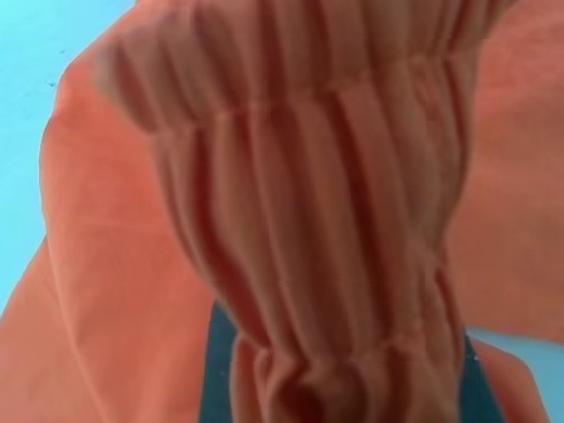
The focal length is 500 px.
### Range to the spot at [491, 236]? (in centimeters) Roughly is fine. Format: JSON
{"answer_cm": 17}

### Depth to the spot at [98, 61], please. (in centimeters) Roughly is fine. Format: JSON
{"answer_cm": 8}

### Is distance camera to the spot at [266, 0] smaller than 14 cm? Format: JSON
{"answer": true}

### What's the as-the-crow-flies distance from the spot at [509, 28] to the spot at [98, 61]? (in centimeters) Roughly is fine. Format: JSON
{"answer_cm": 16}

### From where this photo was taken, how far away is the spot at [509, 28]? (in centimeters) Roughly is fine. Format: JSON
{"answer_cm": 18}

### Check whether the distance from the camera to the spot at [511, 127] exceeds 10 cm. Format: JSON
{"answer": true}

